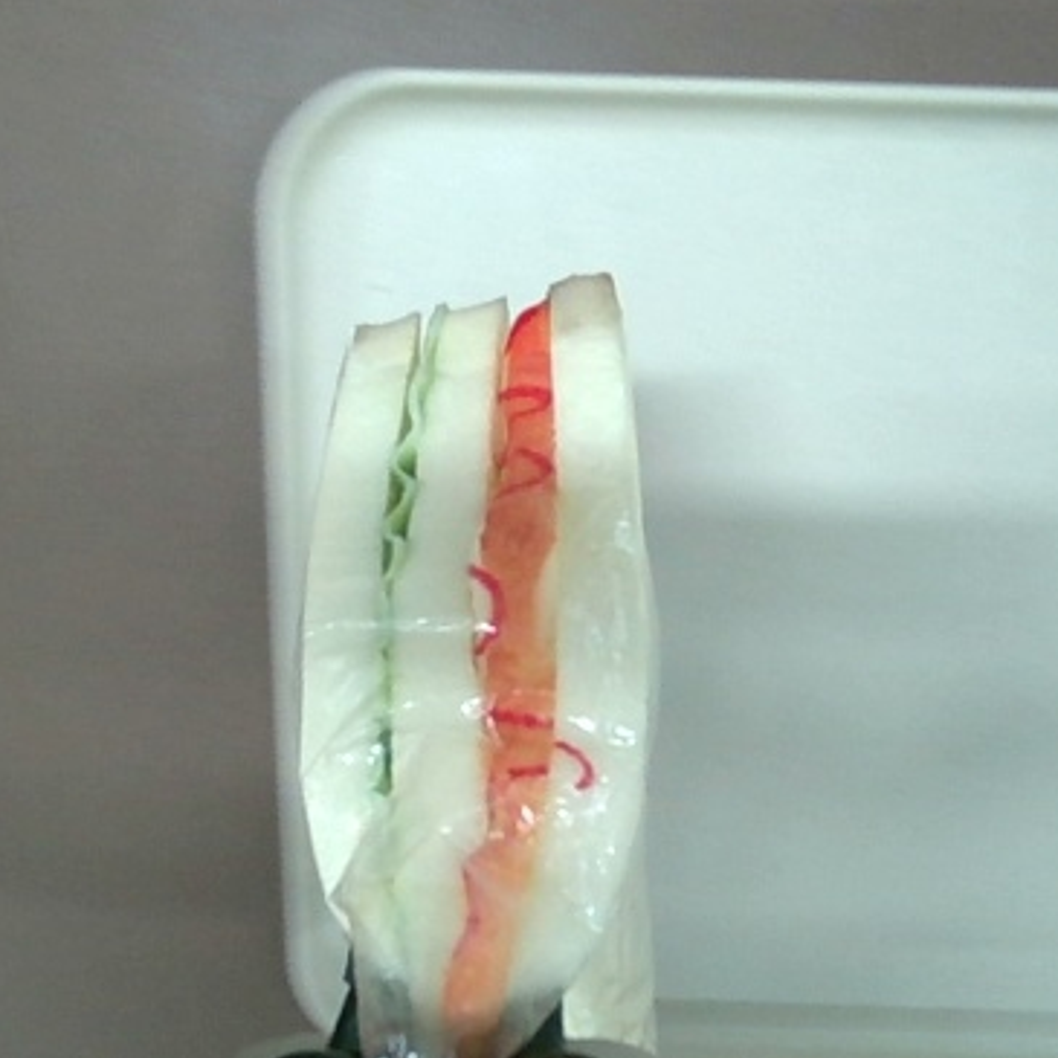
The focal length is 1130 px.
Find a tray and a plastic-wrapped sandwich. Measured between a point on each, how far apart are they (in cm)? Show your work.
Tray: pixel (1056, 404), depth: about 28.2 cm
Plastic-wrapped sandwich: pixel (476, 656), depth: about 13.5 cm
Gap in the image plane: about 14.8 cm
Depth gap = 28.2 - 13.5 = 14.7 cm
Total distance = sqrt(gap in the image plane^2 + depth gap^2) = sqrt(14.8^2 + 14.7^2) = 20.9 cm
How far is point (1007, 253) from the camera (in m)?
0.272
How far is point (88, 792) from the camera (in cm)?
31.7
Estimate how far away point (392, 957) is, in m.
0.129
